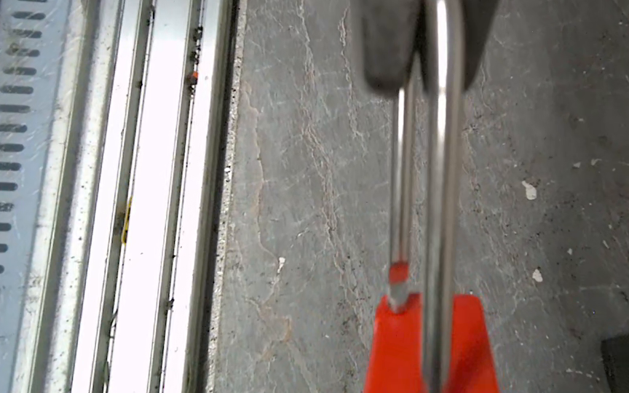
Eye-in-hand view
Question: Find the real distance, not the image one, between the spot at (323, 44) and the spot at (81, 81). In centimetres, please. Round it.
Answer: Somewhere around 14 centimetres.

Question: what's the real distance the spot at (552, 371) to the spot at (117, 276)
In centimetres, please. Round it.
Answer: They're about 27 centimetres apart.

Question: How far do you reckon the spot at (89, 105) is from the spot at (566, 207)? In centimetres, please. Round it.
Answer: Straight line: 30 centimetres.

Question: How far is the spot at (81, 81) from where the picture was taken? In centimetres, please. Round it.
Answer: About 33 centimetres from the camera.

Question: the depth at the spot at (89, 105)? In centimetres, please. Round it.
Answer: The spot at (89, 105) sits about 33 centimetres away.

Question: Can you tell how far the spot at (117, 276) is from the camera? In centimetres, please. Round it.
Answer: Roughly 32 centimetres.

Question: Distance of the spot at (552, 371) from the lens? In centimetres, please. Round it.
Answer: Roughly 29 centimetres.

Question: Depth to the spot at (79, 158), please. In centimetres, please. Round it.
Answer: The camera is 33 centimetres from the spot at (79, 158).

